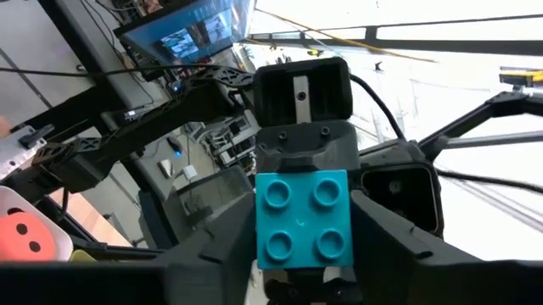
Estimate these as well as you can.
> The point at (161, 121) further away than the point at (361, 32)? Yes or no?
No
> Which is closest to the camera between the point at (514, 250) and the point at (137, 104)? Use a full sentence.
Comparing the point at (514, 250) with the point at (137, 104), the nearer to the camera is the point at (137, 104).
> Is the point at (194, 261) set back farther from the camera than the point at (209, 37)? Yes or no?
No
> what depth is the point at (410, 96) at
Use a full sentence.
The depth at the point at (410, 96) is 127 inches.
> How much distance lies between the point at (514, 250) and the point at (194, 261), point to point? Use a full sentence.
As the crow flies, the point at (514, 250) to the point at (194, 261) is 135 inches.
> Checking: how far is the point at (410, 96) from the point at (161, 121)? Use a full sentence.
In the real scene, the point at (410, 96) and the point at (161, 121) are separated by 132 inches, point to point.
